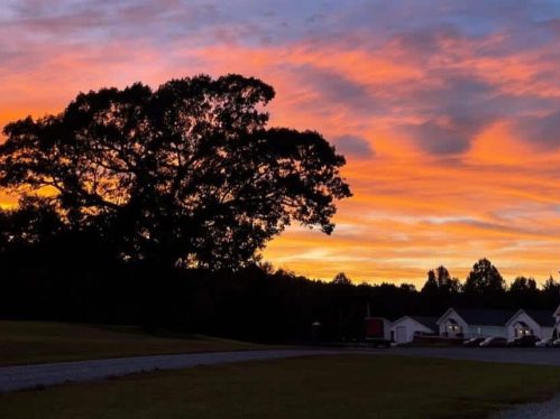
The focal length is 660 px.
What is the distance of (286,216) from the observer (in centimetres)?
5082

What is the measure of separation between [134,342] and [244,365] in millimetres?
12976

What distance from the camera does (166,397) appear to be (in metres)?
19.3

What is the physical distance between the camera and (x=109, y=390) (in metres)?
20.4

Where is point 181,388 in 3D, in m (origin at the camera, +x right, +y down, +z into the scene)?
(-3.12, 5.69, 21.53)

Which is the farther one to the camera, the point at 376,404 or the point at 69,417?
the point at 376,404

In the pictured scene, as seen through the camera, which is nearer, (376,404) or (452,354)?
(376,404)

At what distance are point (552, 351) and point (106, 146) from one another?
135ft

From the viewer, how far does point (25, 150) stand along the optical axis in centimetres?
5002

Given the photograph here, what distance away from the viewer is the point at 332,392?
70.1 ft

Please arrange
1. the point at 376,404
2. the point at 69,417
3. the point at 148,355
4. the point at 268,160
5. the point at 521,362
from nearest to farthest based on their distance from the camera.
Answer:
1. the point at 69,417
2. the point at 376,404
3. the point at 148,355
4. the point at 521,362
5. the point at 268,160

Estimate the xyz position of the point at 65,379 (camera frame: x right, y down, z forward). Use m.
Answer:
(-7.03, 5.60, 22.65)

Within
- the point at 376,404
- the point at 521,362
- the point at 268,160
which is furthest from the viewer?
the point at 268,160

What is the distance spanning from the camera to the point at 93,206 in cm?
5108

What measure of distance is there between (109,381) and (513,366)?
2206 centimetres

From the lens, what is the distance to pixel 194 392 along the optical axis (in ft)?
67.3

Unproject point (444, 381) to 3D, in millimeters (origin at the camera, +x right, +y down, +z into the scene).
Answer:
(6424, 6722, 25477)

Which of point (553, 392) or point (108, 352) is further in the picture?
point (108, 352)

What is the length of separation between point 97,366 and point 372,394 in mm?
11613

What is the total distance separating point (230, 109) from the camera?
50.1 metres

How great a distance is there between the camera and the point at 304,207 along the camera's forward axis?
5041cm

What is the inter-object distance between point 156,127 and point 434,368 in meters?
26.8

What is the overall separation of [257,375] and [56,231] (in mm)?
29730
